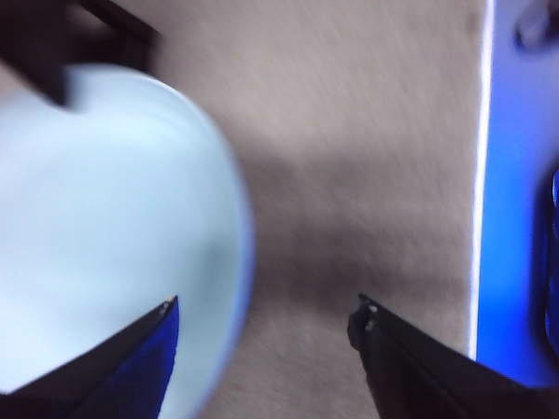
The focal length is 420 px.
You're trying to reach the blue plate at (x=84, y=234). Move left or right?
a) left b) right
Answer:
a
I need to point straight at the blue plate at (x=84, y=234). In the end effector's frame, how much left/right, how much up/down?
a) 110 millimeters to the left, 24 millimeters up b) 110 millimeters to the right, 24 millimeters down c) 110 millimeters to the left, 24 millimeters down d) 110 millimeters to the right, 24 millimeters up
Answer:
c
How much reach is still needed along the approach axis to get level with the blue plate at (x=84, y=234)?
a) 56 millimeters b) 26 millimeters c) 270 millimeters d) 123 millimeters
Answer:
d
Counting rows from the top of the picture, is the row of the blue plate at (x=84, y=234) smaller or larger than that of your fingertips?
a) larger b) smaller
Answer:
b
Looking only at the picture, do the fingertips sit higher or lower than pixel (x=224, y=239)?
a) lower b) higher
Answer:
a
